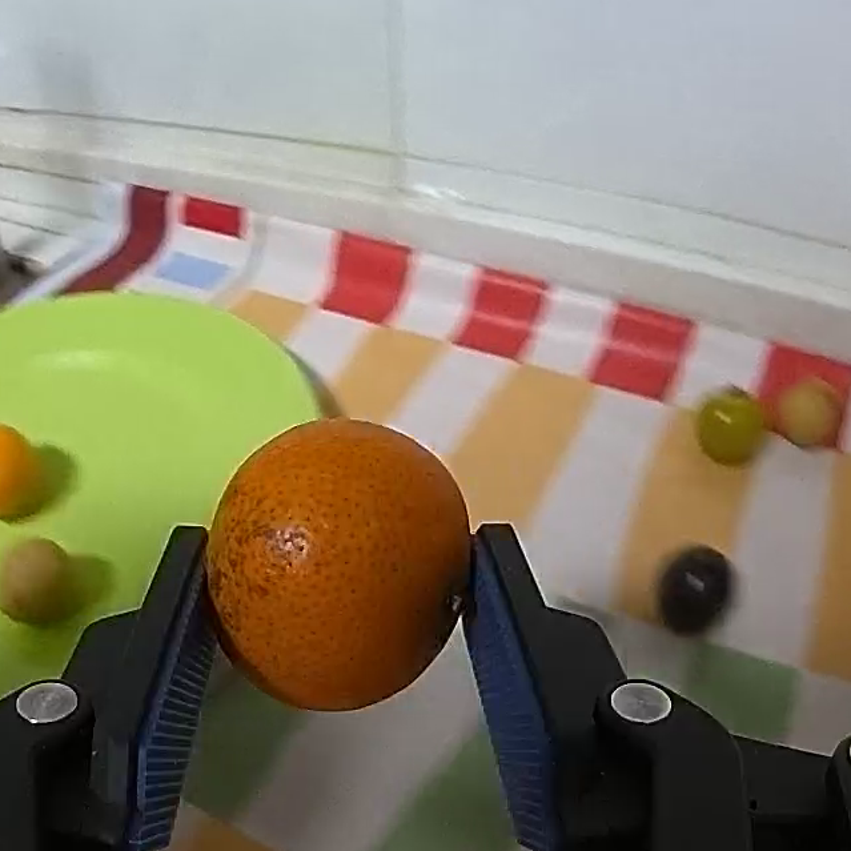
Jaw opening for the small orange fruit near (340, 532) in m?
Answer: 0.034 meters
